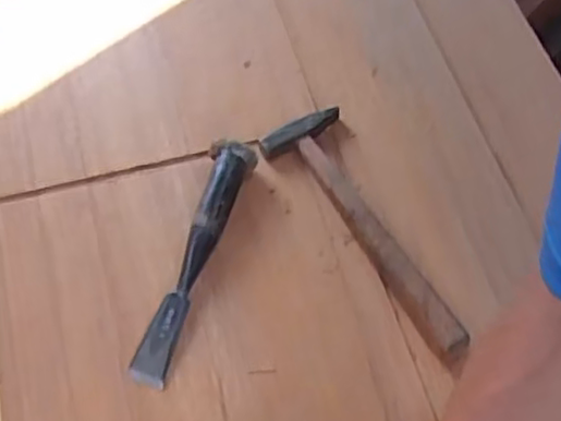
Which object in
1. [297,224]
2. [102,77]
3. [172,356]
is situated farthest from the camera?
[102,77]

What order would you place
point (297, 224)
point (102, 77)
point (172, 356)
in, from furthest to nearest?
point (102, 77) > point (297, 224) > point (172, 356)

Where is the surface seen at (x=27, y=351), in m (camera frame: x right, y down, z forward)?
(-0.219, 0.122, 0.651)

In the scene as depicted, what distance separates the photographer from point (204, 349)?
65.4 centimetres

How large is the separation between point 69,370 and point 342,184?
11.88 inches

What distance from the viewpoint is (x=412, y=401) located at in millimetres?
622

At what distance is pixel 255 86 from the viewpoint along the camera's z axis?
0.80 meters

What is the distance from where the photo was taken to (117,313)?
675 millimetres

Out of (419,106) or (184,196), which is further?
(419,106)

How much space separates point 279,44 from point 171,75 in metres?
0.13

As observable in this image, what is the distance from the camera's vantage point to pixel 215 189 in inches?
27.63

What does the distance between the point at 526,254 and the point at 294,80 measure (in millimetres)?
306

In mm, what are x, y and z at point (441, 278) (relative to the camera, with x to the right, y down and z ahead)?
(146, 62, 670)

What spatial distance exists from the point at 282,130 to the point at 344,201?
0.10 meters

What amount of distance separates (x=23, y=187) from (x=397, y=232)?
14.38 inches

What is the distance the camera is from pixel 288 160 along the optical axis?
74.1 centimetres

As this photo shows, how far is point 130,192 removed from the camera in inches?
29.01

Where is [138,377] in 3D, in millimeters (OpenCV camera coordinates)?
(-121, 143, 639)

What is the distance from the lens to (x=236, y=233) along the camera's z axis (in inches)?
28.10

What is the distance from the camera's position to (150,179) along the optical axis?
74.3 centimetres

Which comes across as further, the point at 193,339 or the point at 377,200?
the point at 377,200

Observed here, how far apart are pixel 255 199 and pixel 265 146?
0.176 feet

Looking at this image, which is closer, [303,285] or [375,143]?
[303,285]
